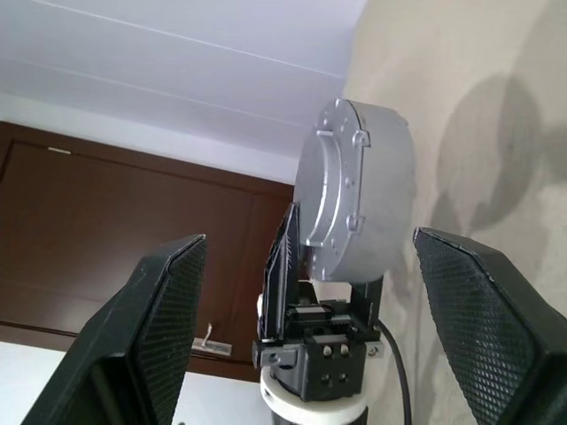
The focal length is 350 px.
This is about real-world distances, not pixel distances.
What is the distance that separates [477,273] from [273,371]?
0.167 metres

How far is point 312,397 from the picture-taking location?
188 millimetres

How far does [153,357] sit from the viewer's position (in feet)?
0.212

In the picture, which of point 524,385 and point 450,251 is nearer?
point 524,385

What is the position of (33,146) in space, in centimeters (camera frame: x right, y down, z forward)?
(-86.1, -23.1, 119.6)

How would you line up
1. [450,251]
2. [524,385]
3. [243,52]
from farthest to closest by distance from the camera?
[243,52] → [450,251] → [524,385]

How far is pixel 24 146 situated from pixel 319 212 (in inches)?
55.02

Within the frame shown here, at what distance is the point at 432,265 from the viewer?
94 millimetres

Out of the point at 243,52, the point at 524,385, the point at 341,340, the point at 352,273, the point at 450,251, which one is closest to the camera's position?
the point at 524,385

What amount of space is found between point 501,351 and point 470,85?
24.9cm

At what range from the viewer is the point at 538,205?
0.574ft

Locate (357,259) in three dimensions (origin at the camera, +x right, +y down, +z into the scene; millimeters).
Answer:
(32, 20, 146)

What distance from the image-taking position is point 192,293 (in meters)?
0.090

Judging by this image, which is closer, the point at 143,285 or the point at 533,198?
the point at 143,285

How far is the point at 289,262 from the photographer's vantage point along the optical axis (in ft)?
0.643

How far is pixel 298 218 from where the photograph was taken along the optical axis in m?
0.189

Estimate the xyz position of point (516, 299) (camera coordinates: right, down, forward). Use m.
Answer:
(0.044, 0.016, 0.064)

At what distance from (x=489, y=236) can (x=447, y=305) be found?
0.481 ft

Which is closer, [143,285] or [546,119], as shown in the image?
[143,285]

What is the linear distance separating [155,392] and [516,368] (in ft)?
0.217

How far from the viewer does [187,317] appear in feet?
0.281

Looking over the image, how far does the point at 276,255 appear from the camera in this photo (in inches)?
7.91
